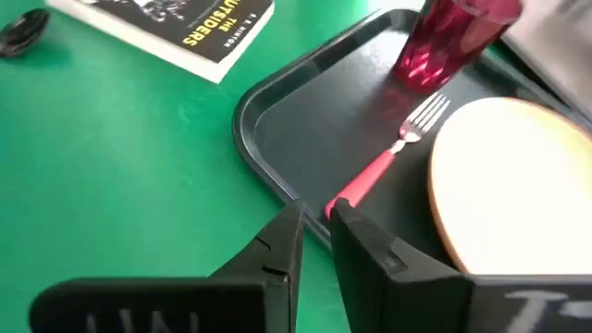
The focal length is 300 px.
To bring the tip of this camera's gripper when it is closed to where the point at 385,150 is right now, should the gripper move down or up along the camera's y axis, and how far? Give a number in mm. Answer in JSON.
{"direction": "up", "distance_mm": 34}

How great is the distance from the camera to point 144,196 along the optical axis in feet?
0.837

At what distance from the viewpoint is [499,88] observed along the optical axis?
0.391 metres

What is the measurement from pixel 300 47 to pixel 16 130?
294 mm

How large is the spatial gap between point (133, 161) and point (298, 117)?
0.534ft

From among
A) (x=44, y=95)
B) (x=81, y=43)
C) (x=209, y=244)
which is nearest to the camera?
(x=209, y=244)

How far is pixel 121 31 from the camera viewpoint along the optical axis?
0.311 metres

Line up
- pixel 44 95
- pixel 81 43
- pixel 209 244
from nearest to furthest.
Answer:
pixel 209 244
pixel 44 95
pixel 81 43

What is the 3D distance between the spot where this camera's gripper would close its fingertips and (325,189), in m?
0.179

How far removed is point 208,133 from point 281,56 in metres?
0.134

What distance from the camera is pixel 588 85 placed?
396 mm

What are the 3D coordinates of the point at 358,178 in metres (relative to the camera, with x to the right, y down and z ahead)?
(0.063, 0.012, 0.291)

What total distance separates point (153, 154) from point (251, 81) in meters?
0.128

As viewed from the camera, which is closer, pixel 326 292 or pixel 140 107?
pixel 326 292

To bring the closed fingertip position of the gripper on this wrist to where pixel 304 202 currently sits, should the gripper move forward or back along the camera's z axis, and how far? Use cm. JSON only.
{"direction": "forward", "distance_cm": 16.6}

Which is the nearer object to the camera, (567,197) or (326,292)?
(326,292)

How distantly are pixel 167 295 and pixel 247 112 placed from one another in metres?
0.267

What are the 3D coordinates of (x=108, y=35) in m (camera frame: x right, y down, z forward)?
(-0.200, -0.141, 0.324)

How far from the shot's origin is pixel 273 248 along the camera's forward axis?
70 mm

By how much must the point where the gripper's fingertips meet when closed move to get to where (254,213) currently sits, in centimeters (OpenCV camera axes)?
(-4.4, 2.3, 15.6)

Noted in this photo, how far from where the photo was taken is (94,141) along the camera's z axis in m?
0.268

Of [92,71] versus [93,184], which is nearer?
[93,184]

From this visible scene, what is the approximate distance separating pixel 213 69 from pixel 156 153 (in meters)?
0.103

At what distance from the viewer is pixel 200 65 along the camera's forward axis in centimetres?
31.1

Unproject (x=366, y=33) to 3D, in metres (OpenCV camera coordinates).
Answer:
(0.095, -0.170, 0.388)

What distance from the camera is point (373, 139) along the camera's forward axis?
323mm

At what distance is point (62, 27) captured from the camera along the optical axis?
31.9 cm
